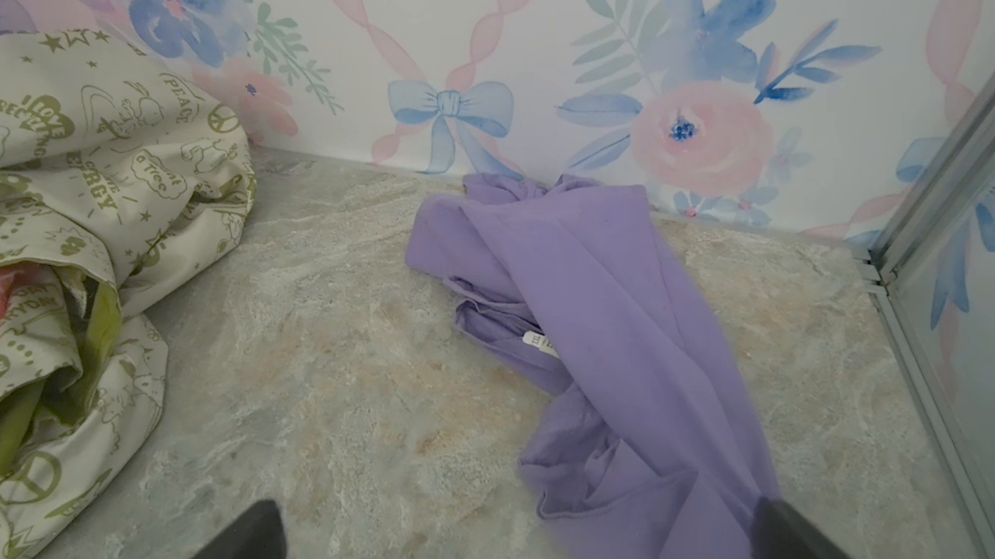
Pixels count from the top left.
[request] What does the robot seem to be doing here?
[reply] It seems to be handling or sorting clothes or other fabric items.
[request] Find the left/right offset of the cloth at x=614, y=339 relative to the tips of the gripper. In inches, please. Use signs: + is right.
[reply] +2.8
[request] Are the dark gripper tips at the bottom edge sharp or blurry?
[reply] blurry
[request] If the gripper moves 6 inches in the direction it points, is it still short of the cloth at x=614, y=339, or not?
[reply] Yes.
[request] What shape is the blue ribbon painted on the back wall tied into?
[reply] a bow
